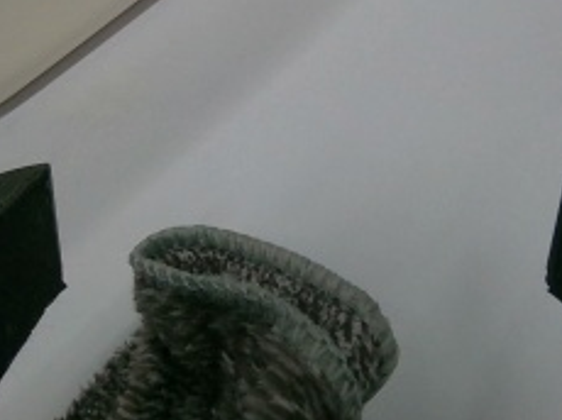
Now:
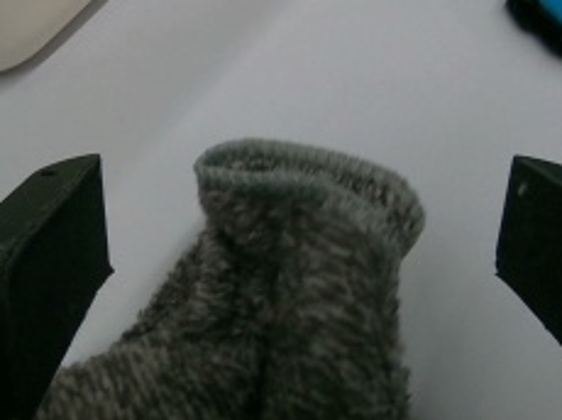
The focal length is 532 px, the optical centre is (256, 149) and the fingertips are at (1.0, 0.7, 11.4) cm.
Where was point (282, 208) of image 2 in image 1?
[225, 322]
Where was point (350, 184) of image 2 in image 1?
[311, 299]
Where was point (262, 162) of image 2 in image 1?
[214, 255]
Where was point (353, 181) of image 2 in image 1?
[314, 296]
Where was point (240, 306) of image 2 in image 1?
out of view
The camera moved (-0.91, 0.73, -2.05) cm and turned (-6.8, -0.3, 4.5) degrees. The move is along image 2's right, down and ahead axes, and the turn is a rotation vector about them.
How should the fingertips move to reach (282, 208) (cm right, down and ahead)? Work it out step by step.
In image 1: (225, 322)
Lens distortion: small
With the camera's turn undone = (225, 322) rotated by (6.8, 0.3, -4.5) degrees = (240, 256)
Disparity in y = 256 - 208 = 48 px
Pixels from centre = 256 - 149 = 107 px
Depth = (focal length * move down - pixels from centre * move ahead) / disparity = (532 * 0.73 - 107 * (-2.05)) / 48 = (388.36 - (-219.35)) / 48 = 607.71 / 48 = 12.7 cm
Right of the camera = (x - centre x) * depth / focal length = (282 - 256) * 12.7 / 532 = 0.6 cm
Down from the camera = (y - centre y) * depth / focal length = (208 - 149) * 12.7 / 532 = 1.4 cm
Offset = (right, down, depth) - fingertips = (0.6, 1.4, 12.7) - (1.0, 0.7, 11.4) = (-0.4, 0.7, 1.3) cm
Between the fingers? maybe
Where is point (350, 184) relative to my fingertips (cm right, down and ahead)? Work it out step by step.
In image 1: (311, 299)
Lens distortion: small
With the camera's turn undone = (311, 299) rotated by (6.8, 0.3, -4.5) degrees = (321, 228)
Disparity in y = 228 - 184 = 44 px
Pixels from centre = 228 - 149 = 79 px
Depth = (focal length * move down - pixels from centre * move ahead) / disparity = (532 * 0.73 - 79 * (-2.05)) / 44 = (388.36 - (-161.95)) / 44 = 550.31 / 44 = 12.5 cm
Right of the camera = (x - centre x) * depth / focal length = (350 - 256) * 12.5 / 532 = 2.2 cm
Down from the camera = (y - centre y) * depth / focal length = (184 - 149) * 12.5 / 532 = 0.8 cm
Offset = (right, down, depth) - fingertips = (2.2, 0.8, 12.5) - (1.0, 0.7, 11.4) = (1.2, 0.1, 1.1) cm
Between the fingers? maybe
